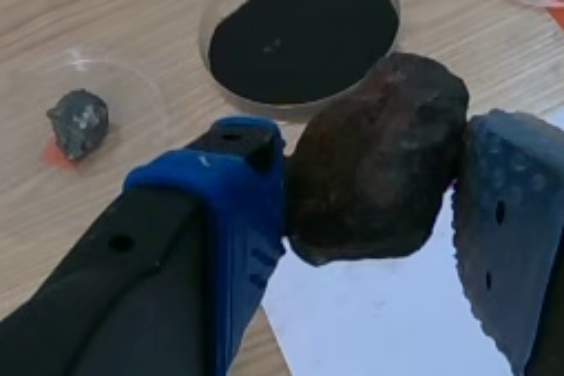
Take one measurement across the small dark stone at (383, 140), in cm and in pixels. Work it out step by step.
Real size: about 3.7 cm
Endpoints: (334, 259), (419, 57)
Size in pixels = sqrt((419 - 334)^2 + (259 - 57)^2) = 219 px
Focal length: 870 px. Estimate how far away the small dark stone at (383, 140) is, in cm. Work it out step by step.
Depth = focal length * real size / size in pixels = 870 * 3.7 / 219 = 14.7 cm
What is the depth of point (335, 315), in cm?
31.3
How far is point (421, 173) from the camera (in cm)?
14.2
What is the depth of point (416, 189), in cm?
14.2
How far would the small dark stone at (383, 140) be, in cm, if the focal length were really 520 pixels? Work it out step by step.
Depth = focal length * real size / size in pixels = 520 * 3.7 / 219 = 8.8 cm
